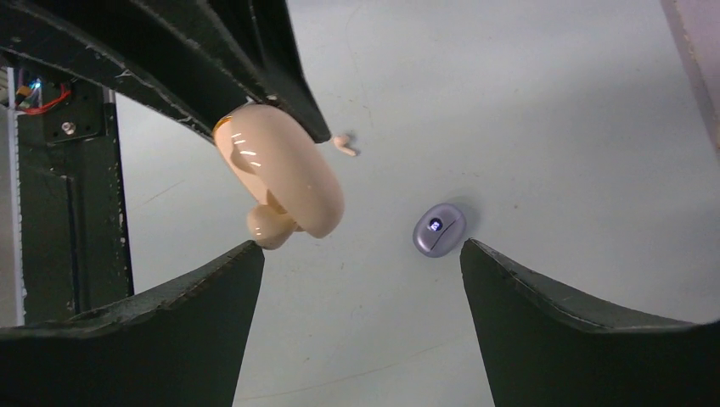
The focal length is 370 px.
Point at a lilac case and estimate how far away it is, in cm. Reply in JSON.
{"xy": [438, 232], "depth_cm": 39.7}
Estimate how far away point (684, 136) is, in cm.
43.7
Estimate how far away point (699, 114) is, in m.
0.441
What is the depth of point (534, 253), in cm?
41.7
